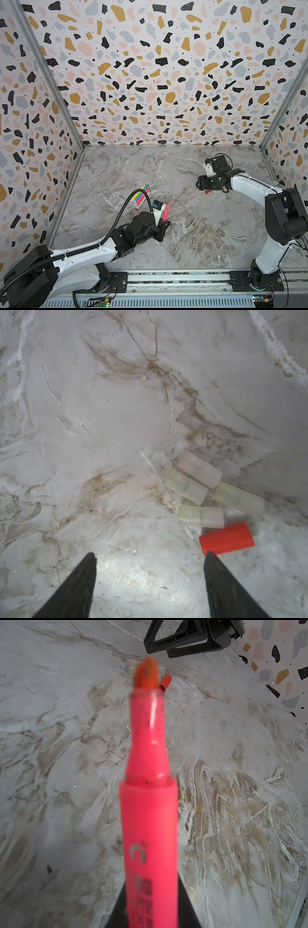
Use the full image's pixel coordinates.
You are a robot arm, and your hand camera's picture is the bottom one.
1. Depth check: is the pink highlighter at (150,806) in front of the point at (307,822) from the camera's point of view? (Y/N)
Y
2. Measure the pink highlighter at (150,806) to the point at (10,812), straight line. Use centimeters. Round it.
about 18 centimeters
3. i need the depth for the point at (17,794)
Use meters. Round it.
about 0.17 meters
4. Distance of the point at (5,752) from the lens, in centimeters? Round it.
about 18 centimeters
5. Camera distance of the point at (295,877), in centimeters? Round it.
about 24 centimeters
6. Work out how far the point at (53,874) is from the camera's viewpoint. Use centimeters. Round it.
about 15 centimeters
